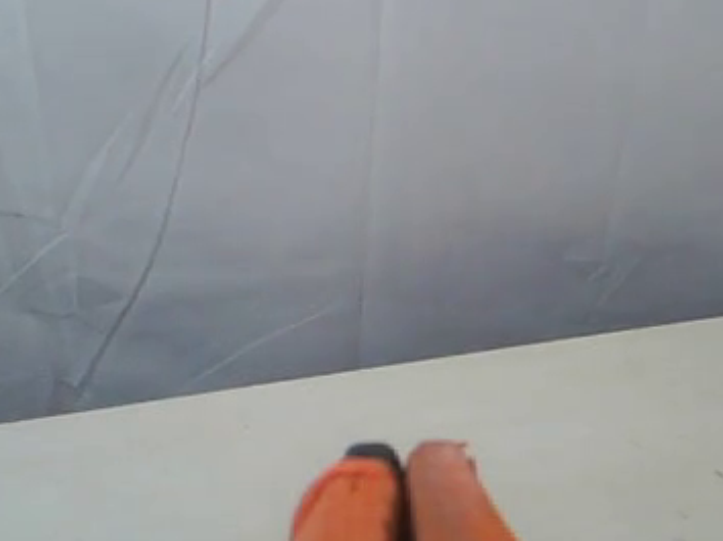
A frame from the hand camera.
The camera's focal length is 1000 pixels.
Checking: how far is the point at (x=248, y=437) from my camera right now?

about 714 mm

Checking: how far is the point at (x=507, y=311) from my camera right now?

about 1015 mm

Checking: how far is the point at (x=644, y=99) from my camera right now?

about 932 mm

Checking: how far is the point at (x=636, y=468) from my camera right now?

about 724 mm

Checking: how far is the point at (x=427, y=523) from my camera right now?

about 96 mm

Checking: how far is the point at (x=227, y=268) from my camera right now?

about 876 mm

